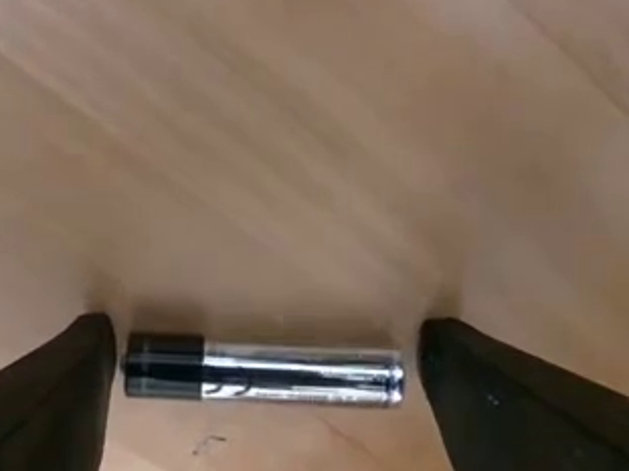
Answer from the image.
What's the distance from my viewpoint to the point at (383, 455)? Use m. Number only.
0.115
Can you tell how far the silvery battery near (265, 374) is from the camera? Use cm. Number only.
9.6
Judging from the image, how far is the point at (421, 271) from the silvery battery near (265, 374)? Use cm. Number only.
2.7
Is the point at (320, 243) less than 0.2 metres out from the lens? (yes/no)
yes
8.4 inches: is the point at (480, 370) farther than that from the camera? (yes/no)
no
